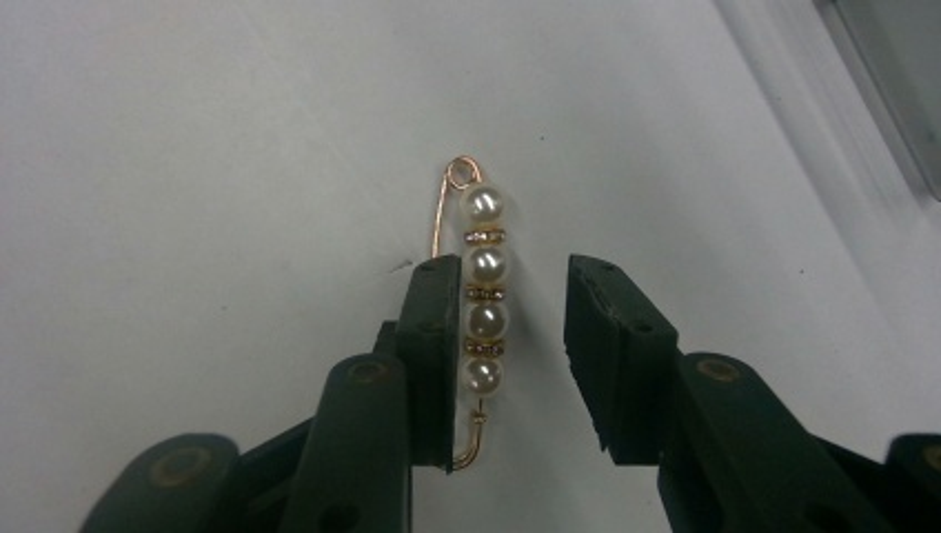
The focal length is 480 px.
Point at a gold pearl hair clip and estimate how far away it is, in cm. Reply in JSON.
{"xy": [484, 267], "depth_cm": 11.5}
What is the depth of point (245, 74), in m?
0.114
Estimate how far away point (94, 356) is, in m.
0.113
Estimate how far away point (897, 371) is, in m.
0.134
